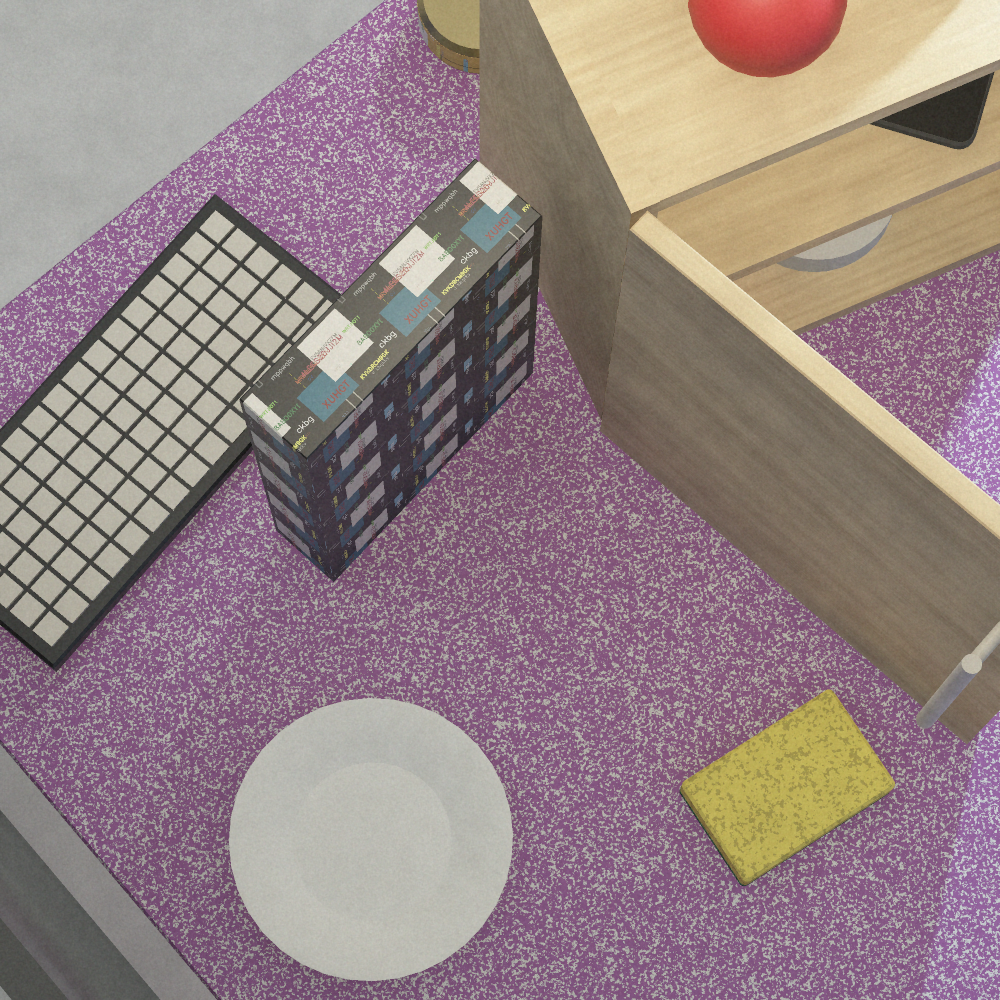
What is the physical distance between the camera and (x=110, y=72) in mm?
2711

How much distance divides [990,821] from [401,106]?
1.968 ft

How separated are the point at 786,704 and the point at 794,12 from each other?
519 millimetres

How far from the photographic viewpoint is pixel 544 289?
1.832 meters

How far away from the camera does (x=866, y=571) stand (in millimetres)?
1636

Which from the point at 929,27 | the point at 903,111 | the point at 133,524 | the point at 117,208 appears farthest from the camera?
the point at 117,208

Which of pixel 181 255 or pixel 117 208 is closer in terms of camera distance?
pixel 181 255

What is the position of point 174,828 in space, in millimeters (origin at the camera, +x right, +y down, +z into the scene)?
(-201, 203, 1760)

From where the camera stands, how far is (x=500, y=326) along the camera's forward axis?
166.6 cm

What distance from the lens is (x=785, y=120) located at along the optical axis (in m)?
1.478

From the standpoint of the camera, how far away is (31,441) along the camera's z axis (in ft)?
5.921

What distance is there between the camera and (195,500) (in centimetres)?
179.9

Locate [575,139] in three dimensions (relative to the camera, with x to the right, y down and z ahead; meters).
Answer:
(0.040, -0.193, 1.527)

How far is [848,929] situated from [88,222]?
4.005 feet

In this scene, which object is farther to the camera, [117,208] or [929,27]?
[117,208]

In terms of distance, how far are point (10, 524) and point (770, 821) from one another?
50.8 cm

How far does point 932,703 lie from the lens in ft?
5.294
